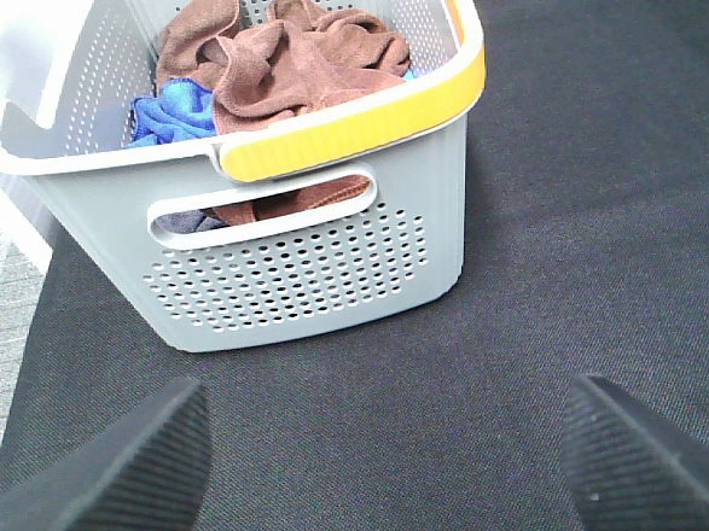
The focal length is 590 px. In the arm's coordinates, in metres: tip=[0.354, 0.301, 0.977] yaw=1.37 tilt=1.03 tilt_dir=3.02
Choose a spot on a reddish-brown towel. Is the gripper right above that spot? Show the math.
Reddish-brown towel: at (297, 66)
Where the gripper would land: below the picture
Offset right in the picture ~ -0.092 m
Offset up in the picture ~ 0.390 m
Picture right, in the arm's axes = (cos(yaw), sin(yaw)) = (cos(1.37), sin(1.37)) = (0.199, 0.980)
Picture up, in the arm's axes = (-sin(yaw), cos(yaw)) = (-0.980, 0.199)
Move = offset right * picture right + offset up * picture up = -0.092 * (0.199, 0.980) + 0.390 * (-0.980, 0.199) = (-0.401, -0.013) m
Target = tip + move = (0.354, 0.301) + (-0.401, -0.013) = (-0.047, 0.288) m
Length of the move = sqrt((-0.401)**2 + (-0.013)**2) = 0.401 m
Lined up (within 0.02 m)? 0.401 >= 0.02, so no
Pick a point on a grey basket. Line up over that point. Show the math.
Grey basket: at (302, 276)
Where the gripper would land: below the picture
Offset right in the picture ~ -0.071 m
Offset up in the picture ~ 0.173 m
Picture right, in the arm's axes = (cos(yaw), sin(yaw)) = (cos(1.37), sin(1.37)) = (0.199, 0.980)
Picture up, in the arm's axes = (-sin(yaw), cos(yaw)) = (-0.980, 0.199)
Move = offset right * picture right + offset up * picture up = -0.071 * (0.199, 0.980) + 0.173 * (-0.980, 0.199) = (-0.184, -0.035) m
Target = tip + move = (0.354, 0.301) + (-0.184, -0.035) = (0.170, 0.266) m
Length of the move = sqrt((-0.184)**2 + (-0.035)**2) = 0.187 m
Lined up before moving (within 0.02 m)? 0.187 >= 0.02, so no
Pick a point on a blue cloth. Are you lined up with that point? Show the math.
Blue cloth: at (169, 114)
Where the gripper would land: below the picture
Offset right in the picture ~ -0.194 m
Offset up in the picture ~ 0.344 m
Picture right, in the arm's axes = (cos(yaw), sin(yaw)) = (cos(1.37), sin(1.37)) = (0.199, 0.980)
Picture up, in the arm's axes = (-sin(yaw), cos(yaw)) = (-0.980, 0.199)
Move = offset right * picture right + offset up * picture up = -0.194 * (0.199, 0.980) + 0.344 * (-0.980, 0.199) = (-0.376, -0.122) m
Target = tip + move = (0.354, 0.301) + (-0.376, -0.122) = (-0.022, 0.179) m
Length of the move = sqrt((-0.376)**2 + (-0.122)**2) = 0.395 m
Lined up (within 0.02 m)? 0.395 >= 0.02, so no
